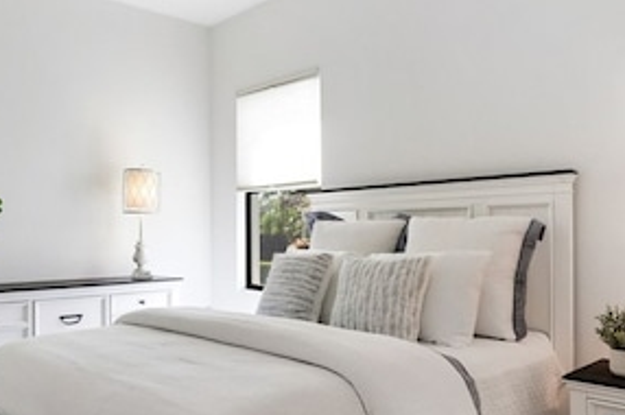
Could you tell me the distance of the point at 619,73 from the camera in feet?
8.97

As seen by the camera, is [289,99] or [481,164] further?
[289,99]

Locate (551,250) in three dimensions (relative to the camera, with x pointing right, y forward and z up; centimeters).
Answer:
(106, 283, -20)

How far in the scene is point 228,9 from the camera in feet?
14.6

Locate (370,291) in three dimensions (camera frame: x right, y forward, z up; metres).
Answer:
(0.23, 2.50, -0.35)

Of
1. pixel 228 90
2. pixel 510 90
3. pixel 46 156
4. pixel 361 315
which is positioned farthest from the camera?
pixel 228 90

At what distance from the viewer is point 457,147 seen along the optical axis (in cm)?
326

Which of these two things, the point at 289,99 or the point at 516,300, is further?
the point at 289,99

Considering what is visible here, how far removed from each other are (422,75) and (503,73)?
1.53ft

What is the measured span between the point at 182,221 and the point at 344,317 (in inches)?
91.9

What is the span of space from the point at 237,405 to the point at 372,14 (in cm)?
279

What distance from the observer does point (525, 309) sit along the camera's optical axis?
2.80m

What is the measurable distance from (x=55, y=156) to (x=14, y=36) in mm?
788

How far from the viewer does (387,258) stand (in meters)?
2.59

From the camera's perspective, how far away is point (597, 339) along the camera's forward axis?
108 inches

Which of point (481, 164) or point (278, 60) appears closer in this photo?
point (481, 164)

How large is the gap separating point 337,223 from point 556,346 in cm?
117

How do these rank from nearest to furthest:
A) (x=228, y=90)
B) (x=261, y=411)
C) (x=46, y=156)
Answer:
(x=261, y=411) → (x=46, y=156) → (x=228, y=90)

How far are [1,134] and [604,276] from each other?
11.1ft

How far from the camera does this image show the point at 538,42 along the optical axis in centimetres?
298

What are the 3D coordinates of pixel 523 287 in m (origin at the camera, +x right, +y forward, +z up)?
(0.90, 2.70, -0.35)

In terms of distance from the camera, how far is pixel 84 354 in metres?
1.94

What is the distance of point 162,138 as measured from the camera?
14.6ft
